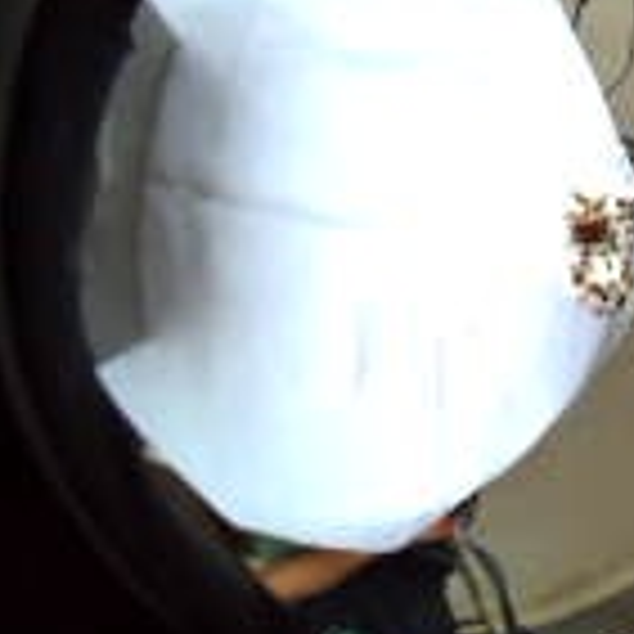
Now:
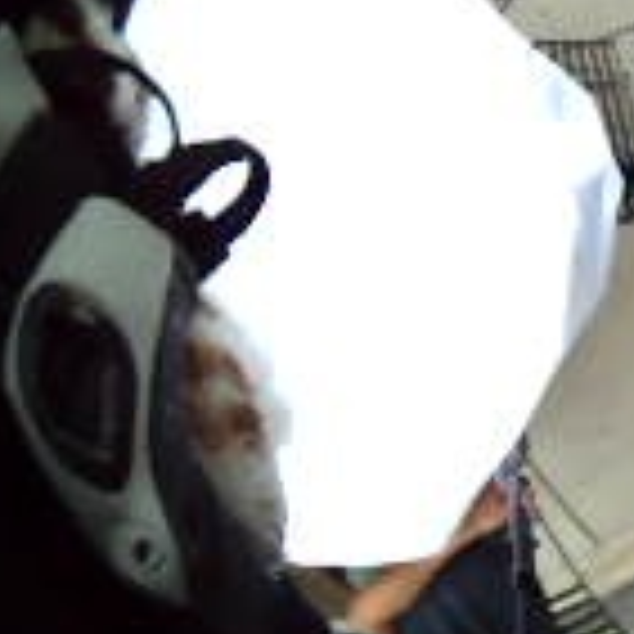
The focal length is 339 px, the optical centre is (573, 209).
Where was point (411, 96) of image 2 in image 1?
[552, 176]
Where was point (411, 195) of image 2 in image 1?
[530, 247]
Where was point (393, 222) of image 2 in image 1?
[511, 263]
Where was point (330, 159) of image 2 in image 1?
[481, 200]
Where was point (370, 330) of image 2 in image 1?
[462, 338]
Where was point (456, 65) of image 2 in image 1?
[586, 164]
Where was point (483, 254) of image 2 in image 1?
[561, 305]
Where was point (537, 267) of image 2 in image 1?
[590, 325]
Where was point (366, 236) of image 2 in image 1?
[488, 266]
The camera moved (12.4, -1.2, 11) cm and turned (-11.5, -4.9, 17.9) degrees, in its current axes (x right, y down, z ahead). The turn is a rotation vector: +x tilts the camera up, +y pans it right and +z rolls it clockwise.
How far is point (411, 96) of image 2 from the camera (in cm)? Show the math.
Same point in image 1: (552, 176)
Lens distortion: too large to triangulate
Depth by eye ≈ 26.4 cm
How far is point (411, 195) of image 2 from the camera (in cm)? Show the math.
Same point in image 1: (530, 247)
Lens distortion: too large to triangulate
Depth by eye ≈ 26.8 cm
